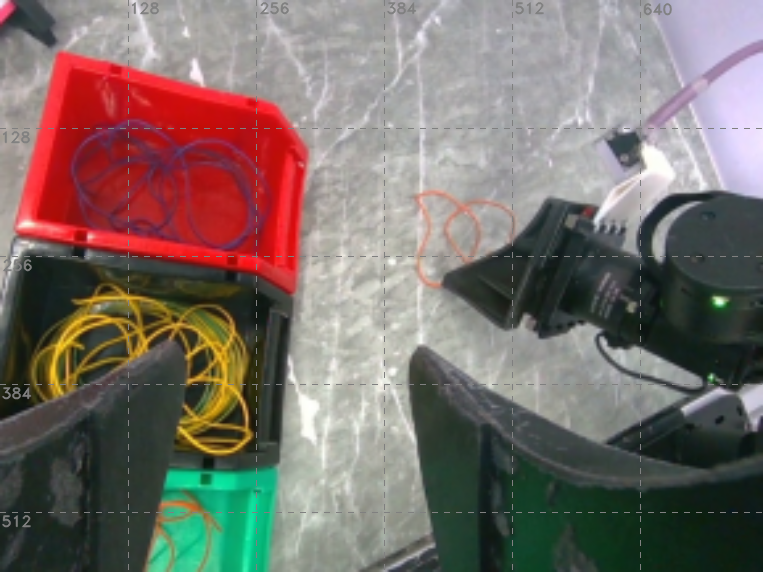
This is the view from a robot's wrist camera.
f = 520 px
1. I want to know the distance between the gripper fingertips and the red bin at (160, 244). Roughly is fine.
19 centimetres
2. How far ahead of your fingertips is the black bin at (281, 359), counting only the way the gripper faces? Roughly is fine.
11 centimetres
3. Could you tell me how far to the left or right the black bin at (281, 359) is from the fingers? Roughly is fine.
left: 2 centimetres
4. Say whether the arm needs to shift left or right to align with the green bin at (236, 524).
left
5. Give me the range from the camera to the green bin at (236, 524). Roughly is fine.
35 centimetres
